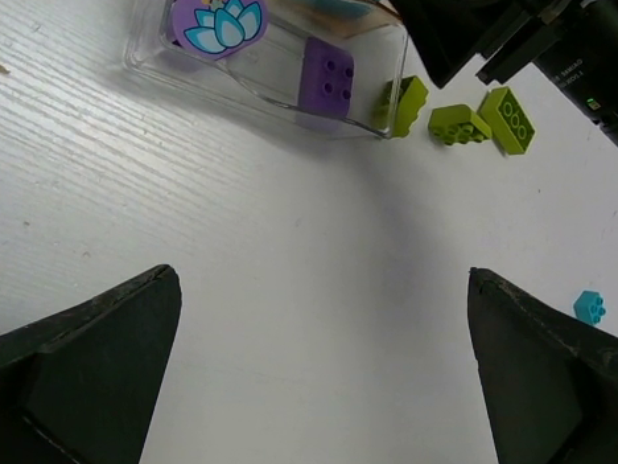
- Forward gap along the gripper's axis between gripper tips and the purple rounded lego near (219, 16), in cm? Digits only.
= 19.8
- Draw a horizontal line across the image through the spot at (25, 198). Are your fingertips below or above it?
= below
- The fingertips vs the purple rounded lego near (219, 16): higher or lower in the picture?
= lower
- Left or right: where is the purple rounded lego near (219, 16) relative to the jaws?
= left
